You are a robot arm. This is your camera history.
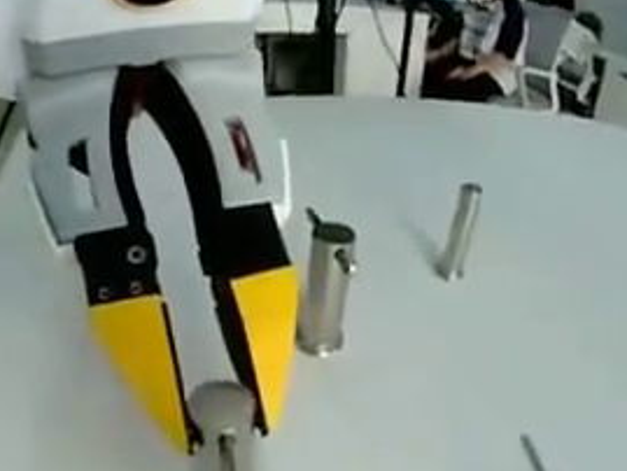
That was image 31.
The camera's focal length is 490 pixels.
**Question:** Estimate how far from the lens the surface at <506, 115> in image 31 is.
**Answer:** Its depth is about 27.5 inches.

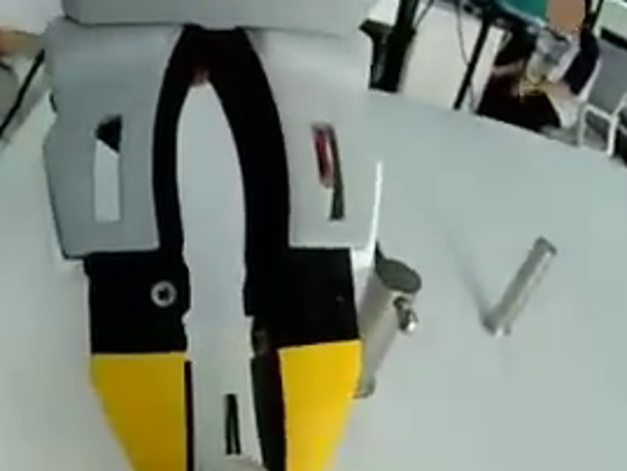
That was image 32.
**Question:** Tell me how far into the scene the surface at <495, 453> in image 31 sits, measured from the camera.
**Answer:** Approximately 7.9 inches.

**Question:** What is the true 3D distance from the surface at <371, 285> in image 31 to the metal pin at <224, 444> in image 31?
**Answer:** ~7.2 inches

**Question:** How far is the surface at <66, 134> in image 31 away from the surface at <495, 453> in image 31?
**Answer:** Just about 8.5 inches.

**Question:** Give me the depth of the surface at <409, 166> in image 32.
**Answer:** Somewhere near 16.8 inches.

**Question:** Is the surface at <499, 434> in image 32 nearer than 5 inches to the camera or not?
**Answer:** no

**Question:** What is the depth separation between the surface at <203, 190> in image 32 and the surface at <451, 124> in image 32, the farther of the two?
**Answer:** It's 9.5 inches farther away.

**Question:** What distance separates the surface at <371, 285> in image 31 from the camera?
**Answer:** Depth: 11.7 inches.

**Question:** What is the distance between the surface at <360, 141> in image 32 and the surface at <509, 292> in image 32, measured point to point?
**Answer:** The distance is about 6.9 inches.

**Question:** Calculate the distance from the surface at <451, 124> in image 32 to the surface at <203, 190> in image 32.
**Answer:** Around 13.8 inches, point to point.

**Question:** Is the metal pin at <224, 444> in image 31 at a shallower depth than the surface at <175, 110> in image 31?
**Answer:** yes

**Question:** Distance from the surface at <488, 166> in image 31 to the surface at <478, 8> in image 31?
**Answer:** Roughly 64.8 inches.

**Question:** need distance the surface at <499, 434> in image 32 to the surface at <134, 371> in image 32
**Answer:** I'd say 7.4 inches.

